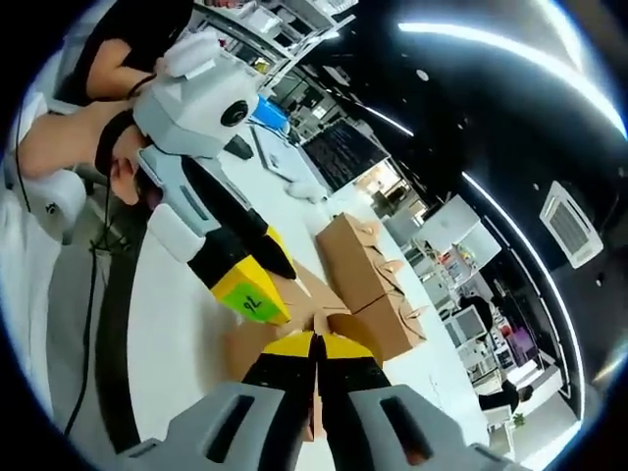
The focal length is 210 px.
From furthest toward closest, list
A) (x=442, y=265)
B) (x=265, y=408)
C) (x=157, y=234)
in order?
(x=442, y=265)
(x=157, y=234)
(x=265, y=408)

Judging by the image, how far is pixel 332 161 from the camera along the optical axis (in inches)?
28.19

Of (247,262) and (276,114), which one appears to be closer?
(247,262)

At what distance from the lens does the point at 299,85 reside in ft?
14.75

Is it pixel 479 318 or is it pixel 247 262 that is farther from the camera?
pixel 479 318

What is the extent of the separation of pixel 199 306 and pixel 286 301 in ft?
0.30

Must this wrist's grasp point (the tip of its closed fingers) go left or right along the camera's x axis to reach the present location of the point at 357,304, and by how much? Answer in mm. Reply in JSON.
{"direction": "right", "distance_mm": 55}

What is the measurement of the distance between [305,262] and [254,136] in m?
0.49

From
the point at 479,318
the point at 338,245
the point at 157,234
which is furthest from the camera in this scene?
the point at 479,318

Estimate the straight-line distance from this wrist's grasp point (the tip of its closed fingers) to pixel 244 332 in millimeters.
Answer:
73

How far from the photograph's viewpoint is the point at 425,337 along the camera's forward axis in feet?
0.95

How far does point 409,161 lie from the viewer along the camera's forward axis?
477.3 centimetres

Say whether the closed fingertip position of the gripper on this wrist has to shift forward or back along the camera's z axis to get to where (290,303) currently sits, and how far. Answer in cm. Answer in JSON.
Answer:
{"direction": "forward", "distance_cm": 2.3}

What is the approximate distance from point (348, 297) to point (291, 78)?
6.01 metres

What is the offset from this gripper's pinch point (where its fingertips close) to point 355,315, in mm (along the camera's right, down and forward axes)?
(52, 75, 193)

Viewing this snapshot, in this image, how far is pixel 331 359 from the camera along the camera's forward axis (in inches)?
3.19

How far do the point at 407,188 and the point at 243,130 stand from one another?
512.6cm

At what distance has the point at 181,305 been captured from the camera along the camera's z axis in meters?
0.15

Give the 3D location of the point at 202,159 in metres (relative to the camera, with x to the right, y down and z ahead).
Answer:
(-0.092, -0.061, 0.139)

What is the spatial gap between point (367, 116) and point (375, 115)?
217 mm

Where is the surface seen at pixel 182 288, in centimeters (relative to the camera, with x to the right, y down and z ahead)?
(-12.9, 5.0, 16.2)

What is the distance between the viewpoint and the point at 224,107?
10.1cm

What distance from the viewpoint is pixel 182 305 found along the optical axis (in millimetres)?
151

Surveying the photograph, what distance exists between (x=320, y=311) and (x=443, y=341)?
81.4 centimetres

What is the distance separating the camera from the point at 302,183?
527mm

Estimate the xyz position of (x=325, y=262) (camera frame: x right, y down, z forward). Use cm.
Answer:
(1.6, 5.2, 40.6)

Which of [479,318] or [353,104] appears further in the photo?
[353,104]
